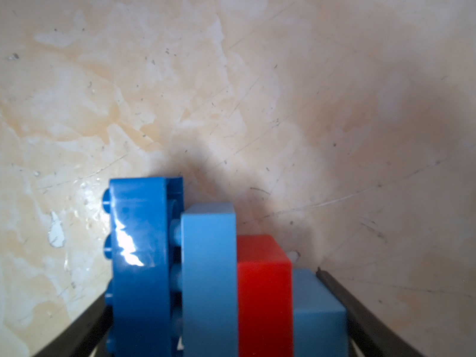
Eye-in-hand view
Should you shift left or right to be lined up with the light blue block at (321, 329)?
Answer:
Right, that's it.
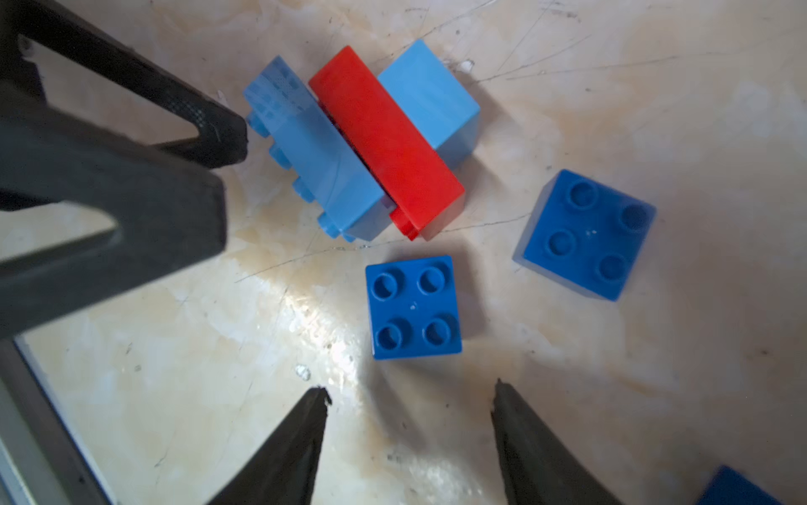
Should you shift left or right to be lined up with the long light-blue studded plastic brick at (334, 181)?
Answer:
Left, that's it.
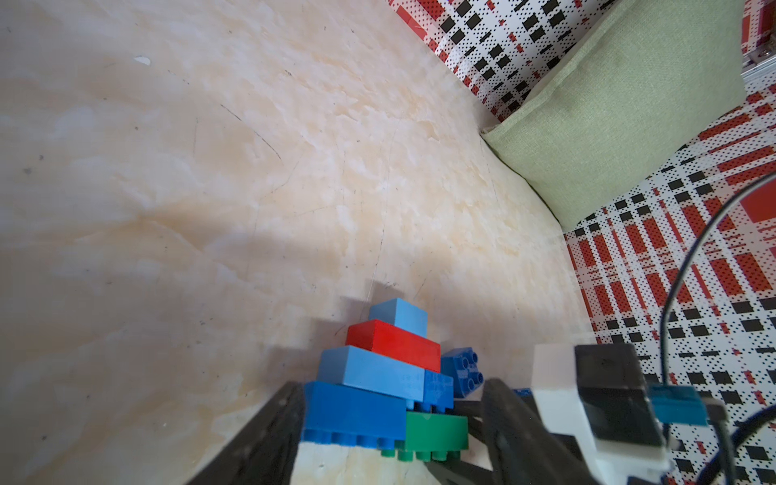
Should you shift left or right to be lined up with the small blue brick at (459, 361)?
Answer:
Right, that's it.
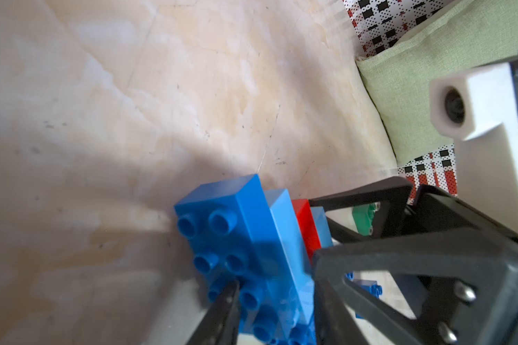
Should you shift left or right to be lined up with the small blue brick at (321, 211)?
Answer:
Right, that's it.
